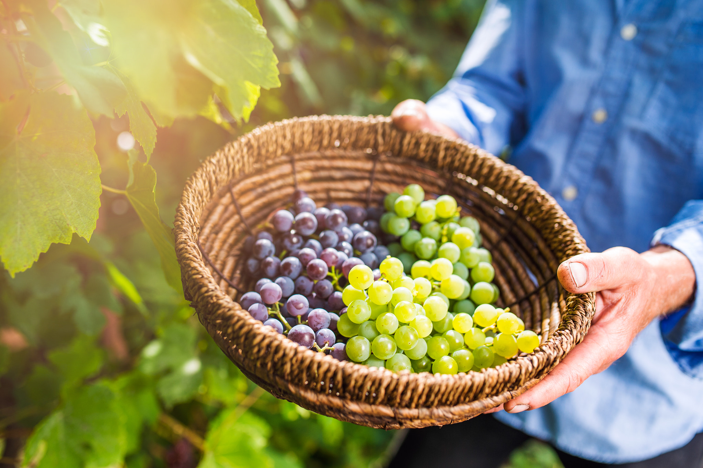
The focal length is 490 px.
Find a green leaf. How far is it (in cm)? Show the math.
Location: (154, 220)
Opposite edges: (134, 162), (181, 293)
Size in the image = sqrt((181 - 134)^2 + (293 - 162)^2) = 139 px
Real size: about 9.4 cm
Distance from the camera = focal length * real size / size in the image = 490 * 9.4 / 139 = 33.1 cm
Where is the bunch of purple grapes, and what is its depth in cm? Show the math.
Location: (311, 267)
Opposite edges: (278, 331), (342, 206)
Size in the image = sqrt((342 - 278)^2 + (331 - 206)^2) = 140 px
Real size: about 11.1 cm
Distance from the camera = focal length * real size / size in the image = 490 * 11.1 / 140 = 38.9 cm
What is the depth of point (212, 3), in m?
0.233
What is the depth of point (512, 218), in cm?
43.7
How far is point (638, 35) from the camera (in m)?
0.472
